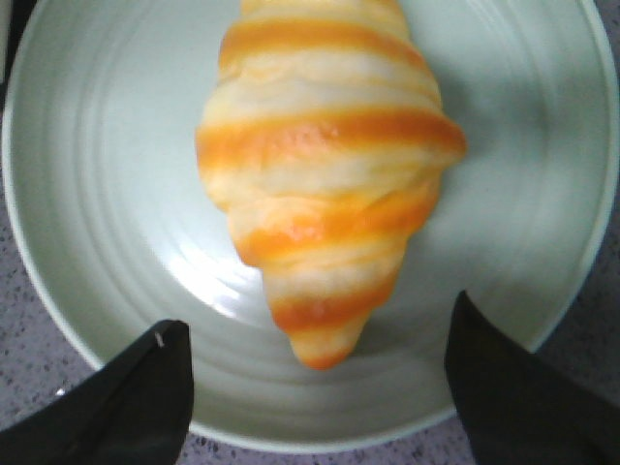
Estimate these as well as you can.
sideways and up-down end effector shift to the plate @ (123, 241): 7.2 cm to the left, then 0.1 cm up
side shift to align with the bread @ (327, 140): 0.2 cm to the right
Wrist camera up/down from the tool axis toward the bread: up
